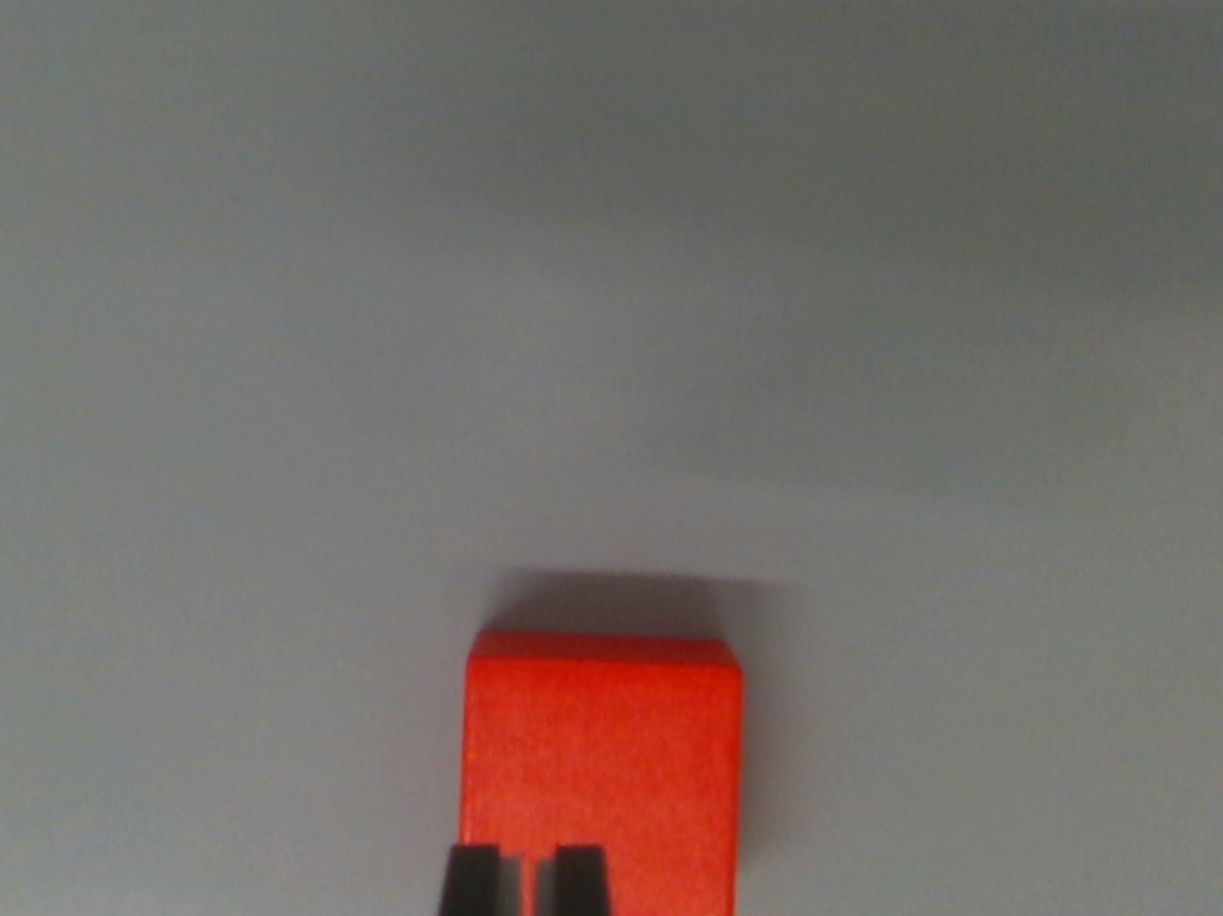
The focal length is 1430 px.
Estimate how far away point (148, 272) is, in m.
0.244
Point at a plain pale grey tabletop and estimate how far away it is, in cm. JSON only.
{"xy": [125, 418], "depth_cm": 24.5}
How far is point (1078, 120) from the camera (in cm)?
24.0
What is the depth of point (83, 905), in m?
0.248
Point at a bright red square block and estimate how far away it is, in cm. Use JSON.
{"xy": [603, 769], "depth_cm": 22.5}
